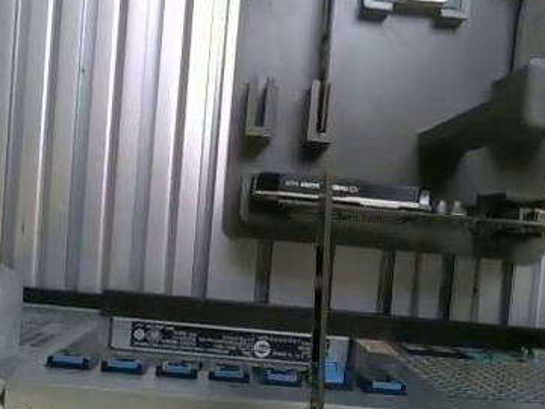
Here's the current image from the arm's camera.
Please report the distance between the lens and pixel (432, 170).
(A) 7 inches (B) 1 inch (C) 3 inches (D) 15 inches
D
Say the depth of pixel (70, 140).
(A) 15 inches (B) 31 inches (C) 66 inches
A
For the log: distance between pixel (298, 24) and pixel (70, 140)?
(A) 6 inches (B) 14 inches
A
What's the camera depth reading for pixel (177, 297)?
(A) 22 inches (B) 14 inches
B
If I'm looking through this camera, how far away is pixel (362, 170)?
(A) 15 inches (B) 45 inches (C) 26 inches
A
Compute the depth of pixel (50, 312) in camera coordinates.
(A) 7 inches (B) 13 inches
B
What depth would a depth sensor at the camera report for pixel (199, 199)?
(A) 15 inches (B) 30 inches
A
